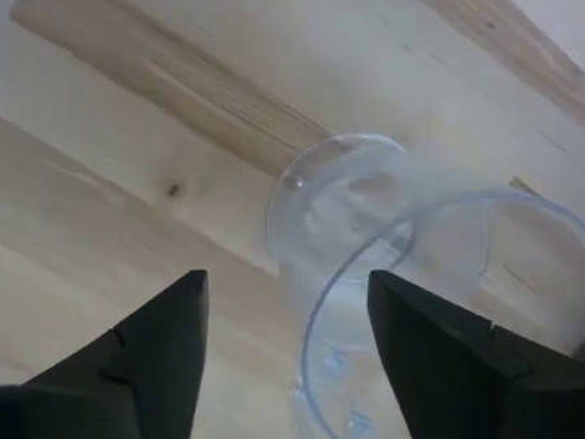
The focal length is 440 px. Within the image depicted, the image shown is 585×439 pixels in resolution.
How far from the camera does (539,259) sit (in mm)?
199

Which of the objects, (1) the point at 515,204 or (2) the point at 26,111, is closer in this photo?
(2) the point at 26,111

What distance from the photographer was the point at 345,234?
18.0 centimetres

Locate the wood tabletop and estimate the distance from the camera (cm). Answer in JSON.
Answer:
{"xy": [28, 147], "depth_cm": 14.8}

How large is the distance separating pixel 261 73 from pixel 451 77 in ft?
0.227

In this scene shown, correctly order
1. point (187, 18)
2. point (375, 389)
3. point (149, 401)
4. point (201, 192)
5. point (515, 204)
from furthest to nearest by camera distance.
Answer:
point (375, 389) → point (515, 204) → point (201, 192) → point (187, 18) → point (149, 401)

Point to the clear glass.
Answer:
(397, 270)

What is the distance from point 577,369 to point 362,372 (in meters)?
0.146

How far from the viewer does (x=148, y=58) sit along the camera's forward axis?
0.476 feet

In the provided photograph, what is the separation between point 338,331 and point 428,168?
0.256 ft

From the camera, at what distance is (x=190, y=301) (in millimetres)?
83

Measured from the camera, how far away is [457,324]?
80 mm

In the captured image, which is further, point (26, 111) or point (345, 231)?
point (345, 231)

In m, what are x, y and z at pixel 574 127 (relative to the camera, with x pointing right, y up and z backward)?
(0.109, 0.036, -0.179)

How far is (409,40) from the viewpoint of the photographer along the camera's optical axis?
0.517 feet

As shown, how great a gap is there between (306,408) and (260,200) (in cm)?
10.4

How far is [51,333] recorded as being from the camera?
174 mm

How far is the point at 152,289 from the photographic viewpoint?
0.573 ft

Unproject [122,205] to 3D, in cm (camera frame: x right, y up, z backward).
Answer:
(-6.3, 0.5, -16.1)
